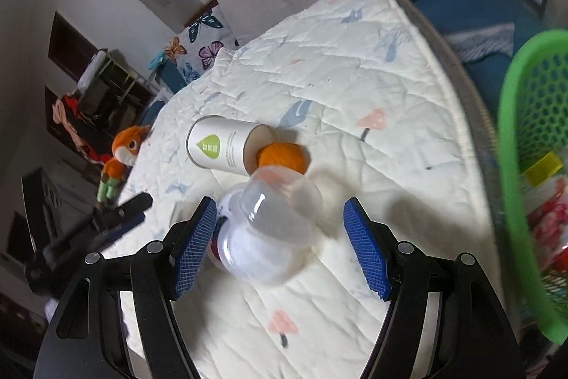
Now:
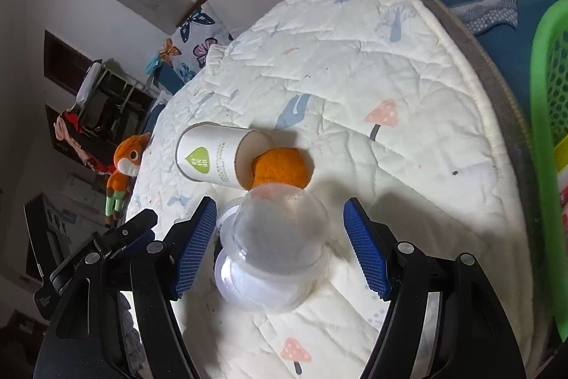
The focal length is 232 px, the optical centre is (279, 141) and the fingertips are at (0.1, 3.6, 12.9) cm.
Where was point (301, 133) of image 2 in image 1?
[302, 132]
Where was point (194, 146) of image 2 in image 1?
[205, 134]
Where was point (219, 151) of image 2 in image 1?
[230, 138]
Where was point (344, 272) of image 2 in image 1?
[331, 248]
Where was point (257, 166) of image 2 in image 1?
[262, 155]
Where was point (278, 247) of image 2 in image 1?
[274, 223]
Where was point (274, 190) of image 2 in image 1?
[276, 171]
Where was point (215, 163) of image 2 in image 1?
[224, 149]
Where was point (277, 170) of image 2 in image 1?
[279, 159]
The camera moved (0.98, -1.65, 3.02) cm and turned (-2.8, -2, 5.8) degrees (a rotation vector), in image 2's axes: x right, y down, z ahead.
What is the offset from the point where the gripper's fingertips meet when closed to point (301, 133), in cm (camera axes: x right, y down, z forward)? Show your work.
In image 1: (302, 132)
Lens distortion: small
Corrected for the turn = (302, 132) rotated by (2.8, 2, -5.8) degrees = (309, 118)
Parallax in y = 118 - 133 = -15 px
Pixels from centre = 118 - 141 = -23 px
Depth = (focal length · move down - pixels from centre · move ahead) / parallax = (232 · (-1.65) - (-23) · 3.02) / (-15) = (-382.8 - (-69.46)) / (-15) = -313.34 / (-15) = 20.9 cm
Right of the camera = (x - centre x) · depth / focal length = (301 - 279) · 20.9 / 232 = 2.0 cm
Down from the camera = (y - centre y) · depth / focal length = (133 - 141) · 20.9 / 232 = -0.7 cm
From the fingertips = (right, down, depth) - fingertips = (2.0, -0.7, 20.9) - (0.1, 3.6, 12.9) = (1.9, -4.3, 8.0) cm
Would the fingertips close on that exact spot? no
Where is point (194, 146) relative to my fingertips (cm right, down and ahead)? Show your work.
In image 1: (205, 134)
Lens distortion: too large to triangulate
Depth ≈ 20.6 cm
Right of the camera ≈ -8.0 cm
Down from the camera ≈ 0.5 cm
From the fingertips = (right, down, depth) - fingertips = (-8.0, 0.5, 20.6) - (0.1, 3.6, 12.9) = (-8.1, -3.1, 7.7) cm
Would the fingertips close on that exact spot? no
